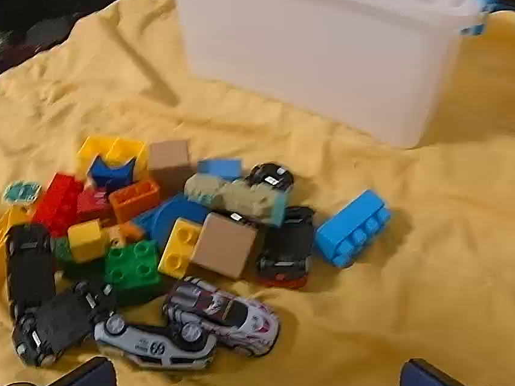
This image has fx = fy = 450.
### If you traced a finger across the picture starting from its right side, would it hit the silver car at (x=156, y=344) after the blue block at (x=353, y=229)?
yes

### Drawing a vertical line through the blue block at (x=353, y=229), how many of the white-and-purple car at (x=223, y=314) and the blue block at (x=353, y=229) lie strictly to its left in the picture: none or one?
one

